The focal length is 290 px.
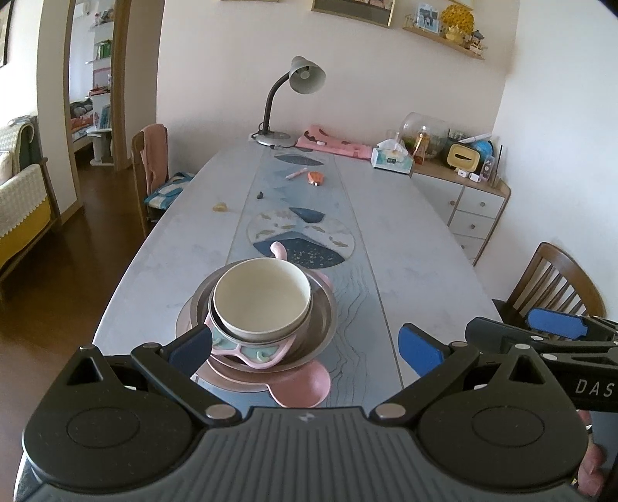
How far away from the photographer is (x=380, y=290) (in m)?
0.55

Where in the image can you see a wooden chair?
[557, 282]

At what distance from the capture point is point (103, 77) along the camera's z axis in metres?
2.15

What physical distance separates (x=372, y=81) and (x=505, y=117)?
79.2 cm

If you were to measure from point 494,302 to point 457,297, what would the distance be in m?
0.72

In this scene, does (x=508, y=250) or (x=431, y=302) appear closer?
(x=431, y=302)

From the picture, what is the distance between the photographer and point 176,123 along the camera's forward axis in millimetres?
1317

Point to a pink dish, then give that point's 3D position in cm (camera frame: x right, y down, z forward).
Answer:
(306, 382), at (0.0, 15.3, 33.0)

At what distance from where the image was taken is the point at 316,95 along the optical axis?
1.27 m

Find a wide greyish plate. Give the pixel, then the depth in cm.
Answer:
[321,336], 33.7 cm

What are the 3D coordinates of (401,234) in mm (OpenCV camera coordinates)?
(253, -60, 738)

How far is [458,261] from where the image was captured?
68.0cm

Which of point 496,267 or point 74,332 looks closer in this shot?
point 74,332

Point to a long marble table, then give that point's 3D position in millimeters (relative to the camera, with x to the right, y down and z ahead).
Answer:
(390, 231), at (223, -68, 739)

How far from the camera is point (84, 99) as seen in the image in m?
2.65

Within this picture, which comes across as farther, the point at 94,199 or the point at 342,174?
the point at 94,199

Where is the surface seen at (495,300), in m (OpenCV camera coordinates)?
(0.847, 0.194, 1.080)

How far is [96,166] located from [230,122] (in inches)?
95.36

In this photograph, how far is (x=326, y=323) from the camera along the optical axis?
0.35m

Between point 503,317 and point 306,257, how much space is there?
96.9 cm

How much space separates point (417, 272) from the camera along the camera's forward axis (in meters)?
0.61
